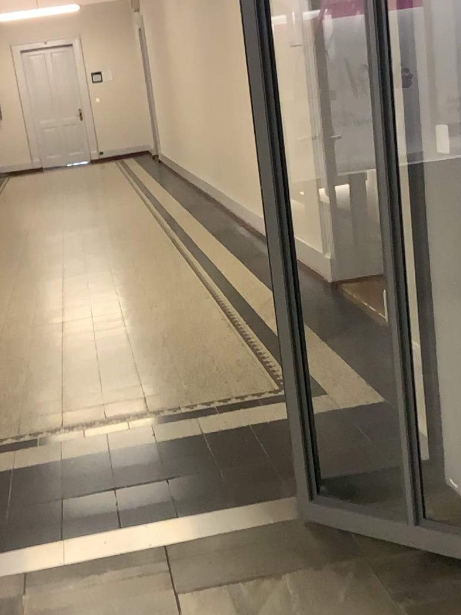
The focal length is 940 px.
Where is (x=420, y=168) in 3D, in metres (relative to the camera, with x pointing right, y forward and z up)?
(0.56, 2.78, 0.40)

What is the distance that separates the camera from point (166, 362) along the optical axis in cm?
479

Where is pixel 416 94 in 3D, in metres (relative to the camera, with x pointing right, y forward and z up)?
(0.53, 2.74, 0.61)

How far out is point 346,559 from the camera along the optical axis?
111 inches

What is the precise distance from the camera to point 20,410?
440cm

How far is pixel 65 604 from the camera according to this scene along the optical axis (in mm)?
2734

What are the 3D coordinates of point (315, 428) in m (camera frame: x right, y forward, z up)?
(0.33, 3.71, -0.48)

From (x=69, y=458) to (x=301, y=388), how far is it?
116 centimetres

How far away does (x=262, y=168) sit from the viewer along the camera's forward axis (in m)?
2.83

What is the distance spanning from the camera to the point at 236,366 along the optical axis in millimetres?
4655

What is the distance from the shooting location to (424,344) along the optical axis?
3.11 metres

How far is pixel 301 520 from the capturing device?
3.04 metres

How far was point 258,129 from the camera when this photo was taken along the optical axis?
2815 millimetres
